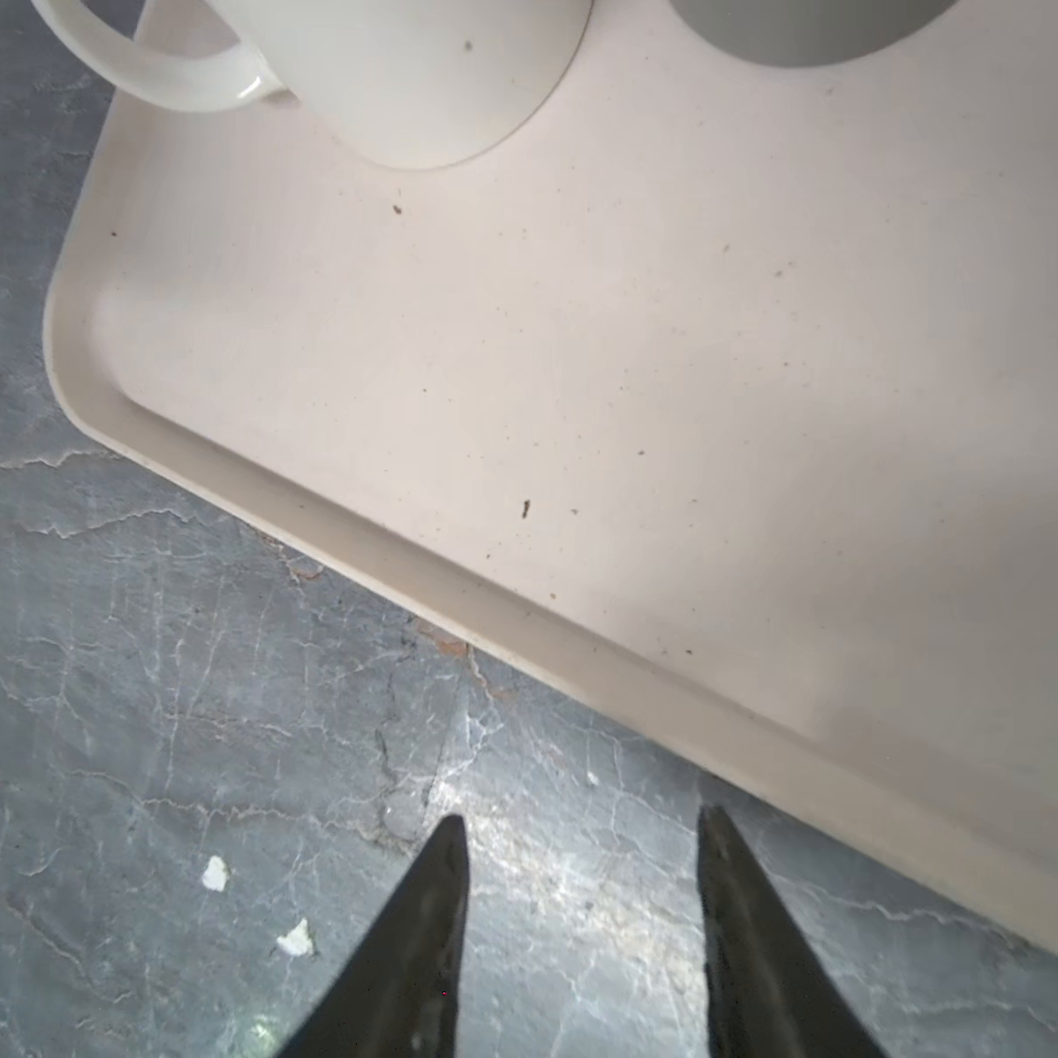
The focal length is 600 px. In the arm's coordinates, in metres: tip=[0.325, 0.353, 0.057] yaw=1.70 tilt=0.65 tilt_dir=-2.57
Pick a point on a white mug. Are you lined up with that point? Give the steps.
White mug: at (422, 79)
Spot straight below the gripper: (632, 769)
Gap right in the picture ≈ -0.037 m
Gap up in the picture ≈ 0.141 m
Picture right, in the arm's axes = (cos(yaw), sin(yaw)) = (cos(1.70), sin(1.70)) = (-0.129, 0.992)
Picture up, in the arm's axes = (-sin(yaw), cos(yaw)) = (-0.992, -0.129)
Move = gap right × picture right + gap up × picture up = -0.037 × (-0.129, 0.992) + 0.141 × (-0.992, -0.129) = (-0.135, -0.055) m
Goal = tip + move = (0.325, 0.353) + (-0.135, -0.055) = (0.190, 0.298) m
Length of the move = √((-0.135)² + (-0.055)²) = 0.146 m
Lined up (within 0.02 m)? 0.146 ≥ 0.02, so no
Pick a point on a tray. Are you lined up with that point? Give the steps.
Tray: at (857, 403)
Spot straight below the gripper: (632, 769)
Gap right in the picture ≈ 0.050 m
Gap up in the picture ≈ 0.075 m
Picture right, in the arm's axes = (cos(yaw), sin(yaw)) = (cos(1.70), sin(1.70)) = (-0.129, 0.992)
Picture up, in the arm's axes = (-sin(yaw), cos(yaw)) = (-0.992, -0.129)
Move = gap right × picture right + gap up × picture up = 0.050 × (-0.129, 0.992) + 0.075 × (-0.992, -0.129) = (-0.081, 0.040) m
Goal = tip + move = (0.325, 0.353) + (-0.081, 0.040) = (0.244, 0.393) m
Length of the move = √((-0.081)² + 0.040²) = 0.090 m
Lined up (within 0.02 m)? 0.090 ≥ 0.02, so no
